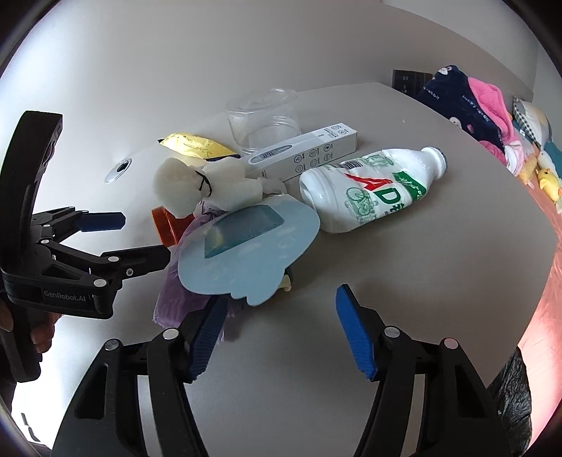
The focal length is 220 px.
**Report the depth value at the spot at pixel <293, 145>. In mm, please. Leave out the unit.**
194

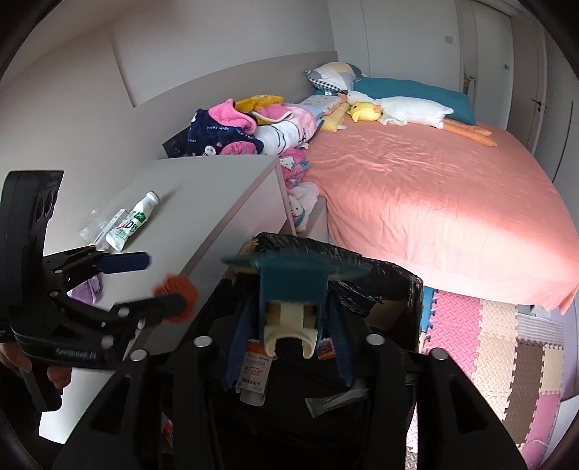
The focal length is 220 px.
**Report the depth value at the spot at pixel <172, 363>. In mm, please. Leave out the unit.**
64

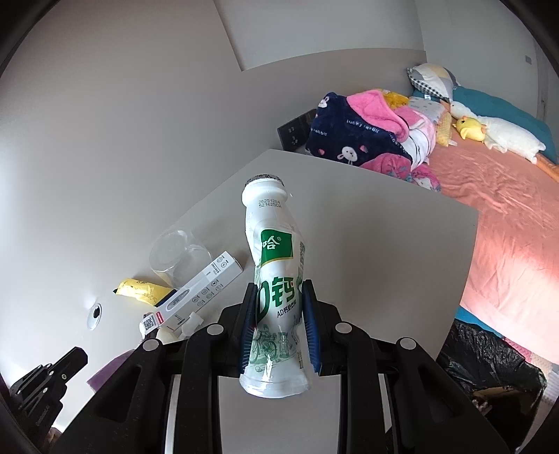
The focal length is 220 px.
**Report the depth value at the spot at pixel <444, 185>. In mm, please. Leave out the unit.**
623

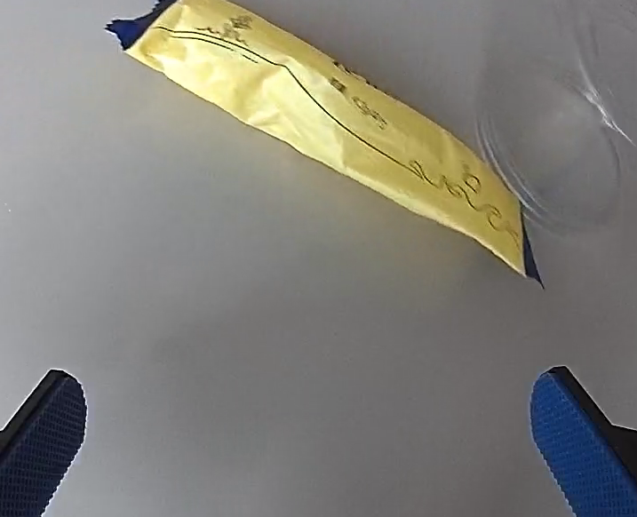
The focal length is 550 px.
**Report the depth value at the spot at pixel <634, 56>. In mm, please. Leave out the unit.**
263

